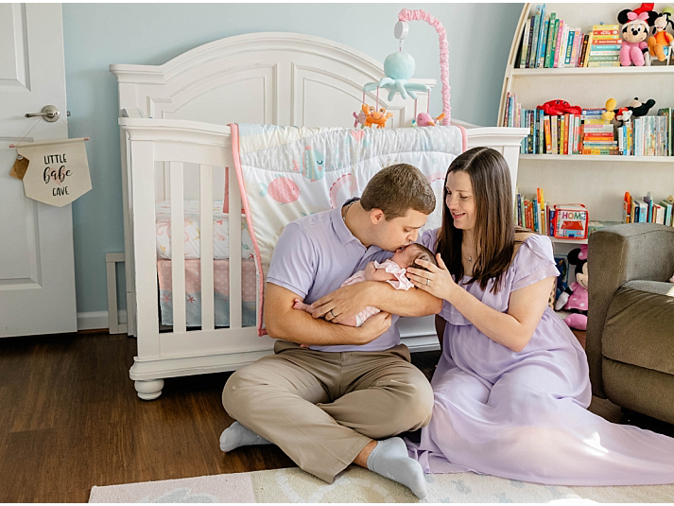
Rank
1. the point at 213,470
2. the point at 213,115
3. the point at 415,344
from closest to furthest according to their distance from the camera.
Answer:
the point at 213,470
the point at 415,344
the point at 213,115

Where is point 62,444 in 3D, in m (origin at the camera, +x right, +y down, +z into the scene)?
(-0.69, 0.48, 1.55)

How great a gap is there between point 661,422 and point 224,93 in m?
1.98

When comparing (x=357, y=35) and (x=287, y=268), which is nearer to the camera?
(x=287, y=268)

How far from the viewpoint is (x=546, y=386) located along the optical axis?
1.51 m

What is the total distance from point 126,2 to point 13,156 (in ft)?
2.38

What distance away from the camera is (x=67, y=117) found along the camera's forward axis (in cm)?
237

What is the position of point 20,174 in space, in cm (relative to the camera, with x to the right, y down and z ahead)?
(-118, -29, 229)

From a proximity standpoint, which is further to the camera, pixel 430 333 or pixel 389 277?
pixel 430 333

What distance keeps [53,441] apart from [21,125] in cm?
127

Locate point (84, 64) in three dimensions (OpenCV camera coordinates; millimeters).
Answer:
(-971, -724, 2361)

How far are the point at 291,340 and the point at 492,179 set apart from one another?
66 centimetres

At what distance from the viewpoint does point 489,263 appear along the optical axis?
1.61 m

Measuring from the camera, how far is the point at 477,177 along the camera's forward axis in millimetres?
1556

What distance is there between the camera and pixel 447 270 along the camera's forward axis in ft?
5.23

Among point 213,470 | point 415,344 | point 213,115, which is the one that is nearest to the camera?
point 213,470

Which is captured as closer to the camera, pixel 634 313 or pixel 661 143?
pixel 634 313

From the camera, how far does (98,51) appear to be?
2.37 m

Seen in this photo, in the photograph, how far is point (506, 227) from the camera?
1596 mm

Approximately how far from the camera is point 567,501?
1330mm

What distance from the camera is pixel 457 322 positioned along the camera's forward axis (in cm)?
166

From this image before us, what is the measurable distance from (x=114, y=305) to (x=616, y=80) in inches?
97.1

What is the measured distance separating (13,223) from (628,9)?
2761 millimetres
